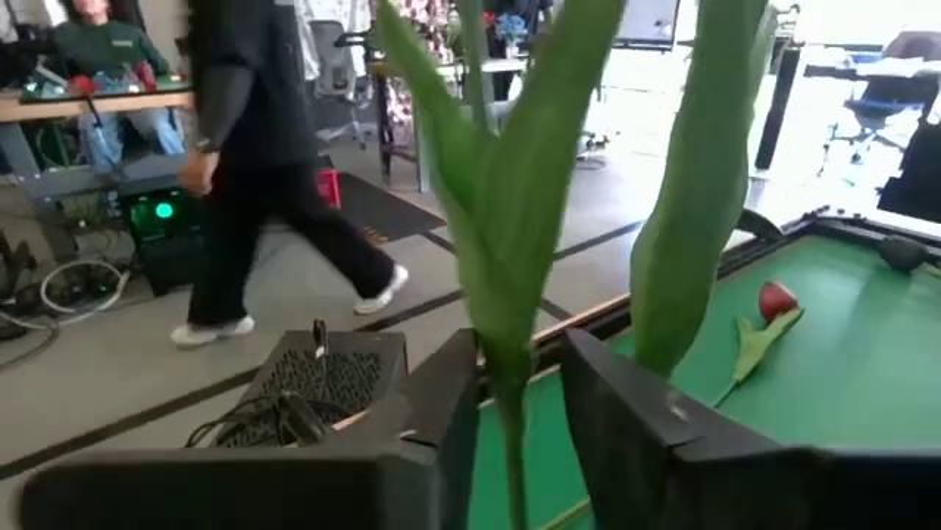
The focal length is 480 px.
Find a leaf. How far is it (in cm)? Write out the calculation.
Location: (700, 200)
Edges: (665, 176), (744, 197)
Size in the image = √((744 − 665)² + (197 − 176)²) = 82 px
Physical size ≈ 1.5 cm
Depth = focal length × physical size ÷ size in the image = 480 × 1.5 ÷ 82 = 8.8 cm
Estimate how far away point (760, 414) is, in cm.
36.2
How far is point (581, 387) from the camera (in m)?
0.09
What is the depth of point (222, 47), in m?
1.20
